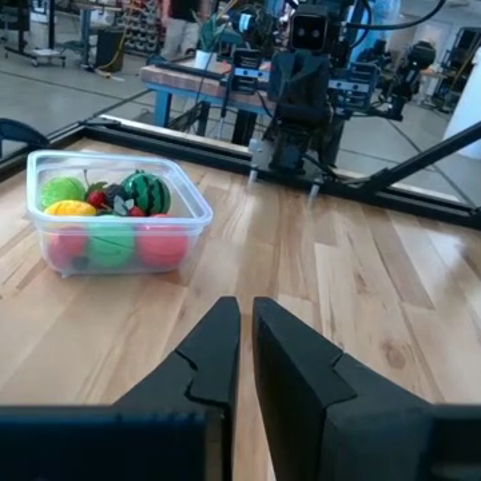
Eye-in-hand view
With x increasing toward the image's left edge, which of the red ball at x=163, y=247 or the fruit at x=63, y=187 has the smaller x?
the red ball
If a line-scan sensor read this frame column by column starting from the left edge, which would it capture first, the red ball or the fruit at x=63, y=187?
the fruit
